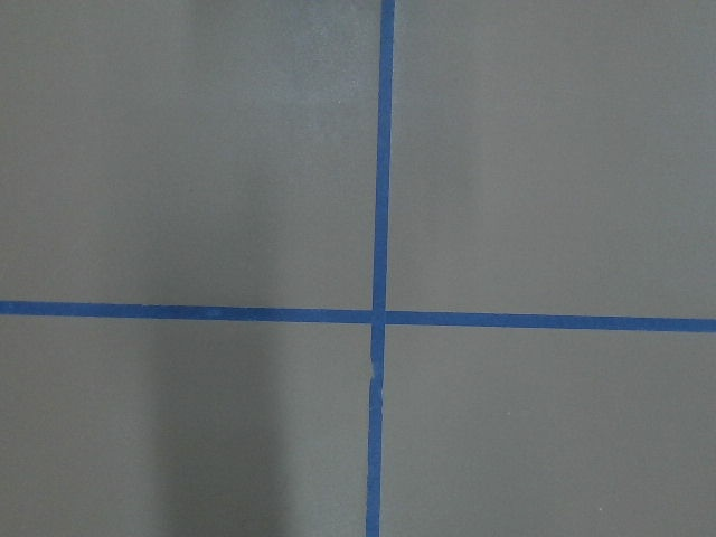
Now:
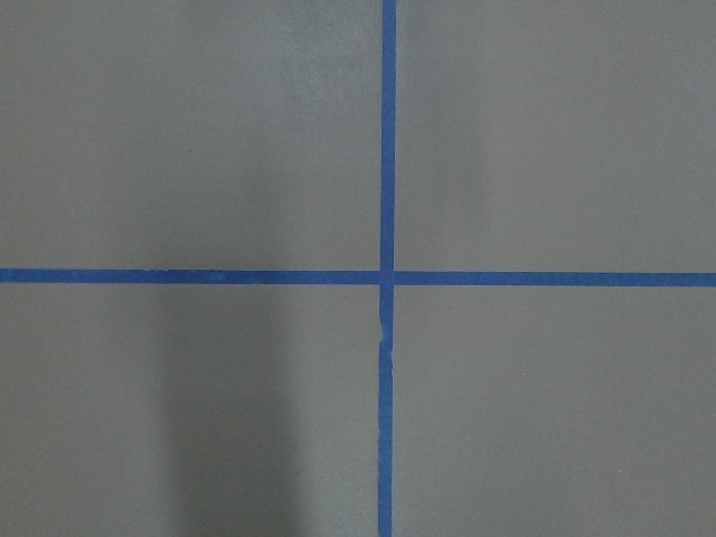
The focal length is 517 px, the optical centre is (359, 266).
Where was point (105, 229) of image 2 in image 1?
[105, 265]
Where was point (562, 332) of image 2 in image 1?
[546, 373]
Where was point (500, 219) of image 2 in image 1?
[488, 263]
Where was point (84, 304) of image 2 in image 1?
[82, 338]
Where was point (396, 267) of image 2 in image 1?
[388, 307]
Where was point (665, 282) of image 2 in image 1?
[644, 326]
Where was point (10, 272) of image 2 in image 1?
[10, 304]
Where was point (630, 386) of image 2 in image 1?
[611, 426]
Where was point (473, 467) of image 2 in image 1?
[459, 503]
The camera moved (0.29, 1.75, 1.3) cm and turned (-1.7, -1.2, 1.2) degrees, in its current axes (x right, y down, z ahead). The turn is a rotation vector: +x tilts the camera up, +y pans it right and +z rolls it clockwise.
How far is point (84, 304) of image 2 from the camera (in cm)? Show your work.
Same point in image 1: (82, 338)
Lens distortion: small
Corrected for the turn = (82, 338) rotated by (1.7, 1.2, -1.2) degrees = (98, 327)
Shift in y = 327 - 304 = 23 px
Pixels from centre = 327 - 266 = 61 px
Depth = (focal length · move down - pixels from centre · move ahead) / shift = (517 · 1.75 - 61 · 1.3) / 23 = (904.75 - 79.3) / 23 = 825.45 / 23 = 35.9 cm
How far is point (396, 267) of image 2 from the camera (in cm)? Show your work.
Same point in image 1: (388, 307)
Lens distortion: small
Corrected for the turn = (388, 307) rotated by (1.7, 1.2, -1.2) degrees = (400, 291)
Shift in y = 291 - 267 = 24 px
Pixels from centre = 291 - 266 = 25 px
Depth = (focal length · move down - pixels from centre · move ahead) / shift = (517 · 1.75 - 25 · 1.3) / 24 = (904.75 - 32.5) / 24 = 872.25 / 24 = 36.3 cm
